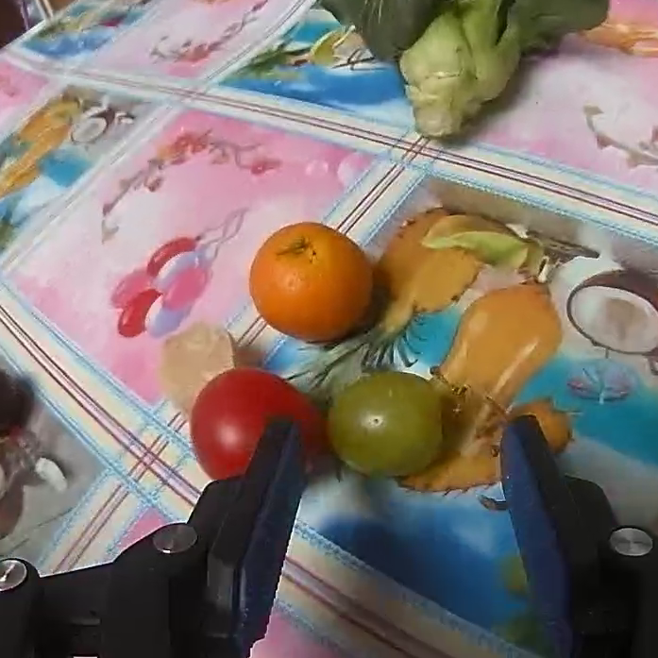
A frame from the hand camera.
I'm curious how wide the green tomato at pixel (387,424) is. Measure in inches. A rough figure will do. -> 1in
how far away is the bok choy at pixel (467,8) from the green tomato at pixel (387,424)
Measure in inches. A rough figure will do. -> 6in
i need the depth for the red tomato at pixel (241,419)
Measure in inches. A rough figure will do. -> 5in
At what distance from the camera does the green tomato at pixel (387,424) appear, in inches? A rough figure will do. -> 5in
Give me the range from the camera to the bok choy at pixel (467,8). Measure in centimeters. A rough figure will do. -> 20cm
